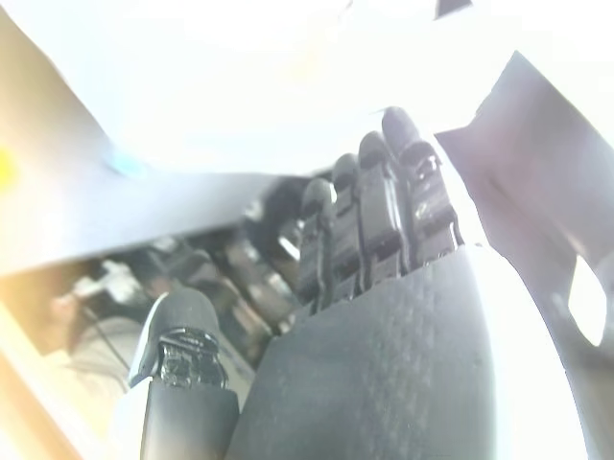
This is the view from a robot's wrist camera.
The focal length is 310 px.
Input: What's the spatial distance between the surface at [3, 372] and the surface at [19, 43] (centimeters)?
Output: 53.2 cm
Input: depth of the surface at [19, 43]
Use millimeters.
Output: 201 mm
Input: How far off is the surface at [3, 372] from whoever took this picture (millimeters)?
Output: 479 mm
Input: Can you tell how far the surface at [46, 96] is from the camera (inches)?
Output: 9.5 in
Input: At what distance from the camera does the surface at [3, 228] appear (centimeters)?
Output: 31.3 cm
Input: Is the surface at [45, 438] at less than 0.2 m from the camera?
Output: nope
